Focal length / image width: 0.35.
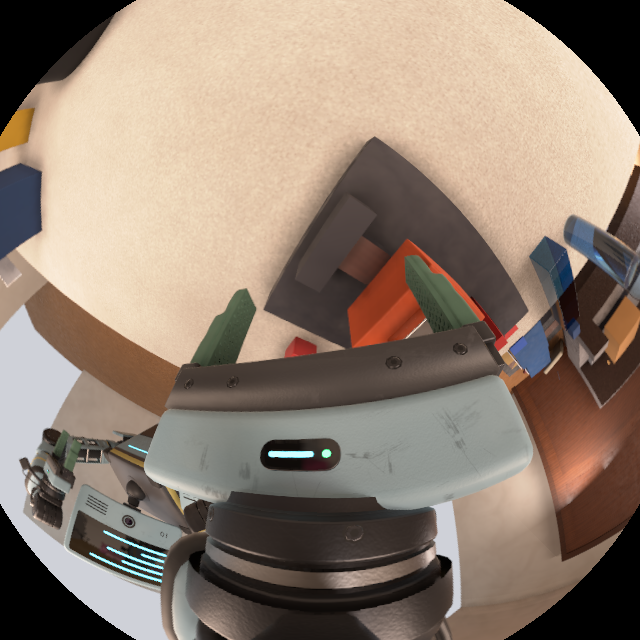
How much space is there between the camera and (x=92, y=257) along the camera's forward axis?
28.3 centimetres

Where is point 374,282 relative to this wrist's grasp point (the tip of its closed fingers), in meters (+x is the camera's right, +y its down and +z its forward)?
(0.050, -0.011, 0.060)

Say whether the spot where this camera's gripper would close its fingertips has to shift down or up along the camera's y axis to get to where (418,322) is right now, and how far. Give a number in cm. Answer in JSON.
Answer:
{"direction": "down", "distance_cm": 2.7}

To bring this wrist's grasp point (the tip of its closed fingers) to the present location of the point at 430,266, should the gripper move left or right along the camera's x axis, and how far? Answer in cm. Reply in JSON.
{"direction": "right", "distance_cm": 7.6}

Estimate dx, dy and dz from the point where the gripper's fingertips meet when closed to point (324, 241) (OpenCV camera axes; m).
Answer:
(0.001, -0.049, 0.050)

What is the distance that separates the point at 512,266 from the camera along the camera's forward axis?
0.287 metres

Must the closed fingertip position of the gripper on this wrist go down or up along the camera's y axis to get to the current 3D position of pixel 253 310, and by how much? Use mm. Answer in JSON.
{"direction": "down", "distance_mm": 18}

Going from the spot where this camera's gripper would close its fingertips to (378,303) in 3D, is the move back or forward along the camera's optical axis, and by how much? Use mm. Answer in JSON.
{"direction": "forward", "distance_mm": 37}

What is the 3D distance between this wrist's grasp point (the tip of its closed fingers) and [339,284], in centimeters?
13.2

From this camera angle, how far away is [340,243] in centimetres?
20.1

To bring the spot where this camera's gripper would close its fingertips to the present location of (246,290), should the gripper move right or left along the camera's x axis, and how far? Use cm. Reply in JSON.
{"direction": "left", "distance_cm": 5.6}

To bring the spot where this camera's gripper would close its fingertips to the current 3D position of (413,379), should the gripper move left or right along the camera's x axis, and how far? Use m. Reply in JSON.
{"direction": "right", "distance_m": 0.021}

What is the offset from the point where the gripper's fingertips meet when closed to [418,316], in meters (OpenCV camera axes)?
(0.074, 0.023, 0.013)

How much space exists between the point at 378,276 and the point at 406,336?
7.0 centimetres

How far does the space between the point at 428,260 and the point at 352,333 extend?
96 millimetres

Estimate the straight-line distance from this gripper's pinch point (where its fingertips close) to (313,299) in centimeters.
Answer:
14.4

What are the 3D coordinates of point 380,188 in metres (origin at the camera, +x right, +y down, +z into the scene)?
(0.064, -0.140, 0.202)

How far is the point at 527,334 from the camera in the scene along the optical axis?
42.18 inches

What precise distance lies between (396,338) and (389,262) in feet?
0.243

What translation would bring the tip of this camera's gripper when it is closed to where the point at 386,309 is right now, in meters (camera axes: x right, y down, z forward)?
(0.050, 0.017, 0.022)
